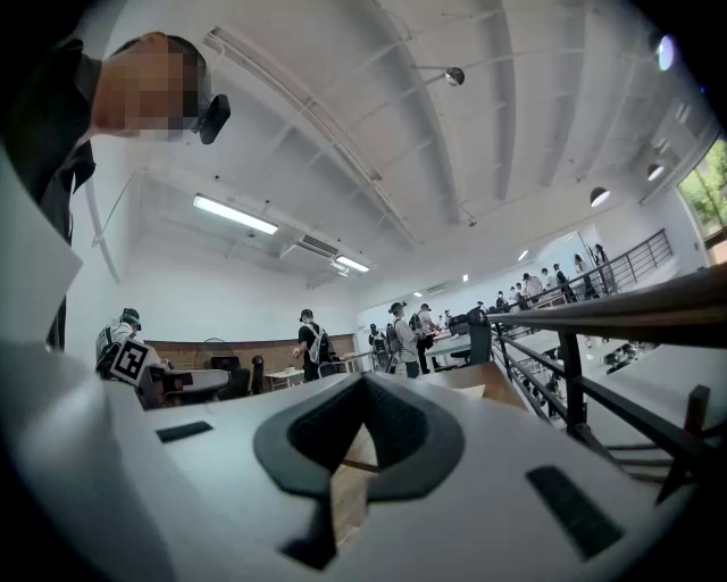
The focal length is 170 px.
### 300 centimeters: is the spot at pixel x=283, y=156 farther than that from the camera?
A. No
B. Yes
A. No

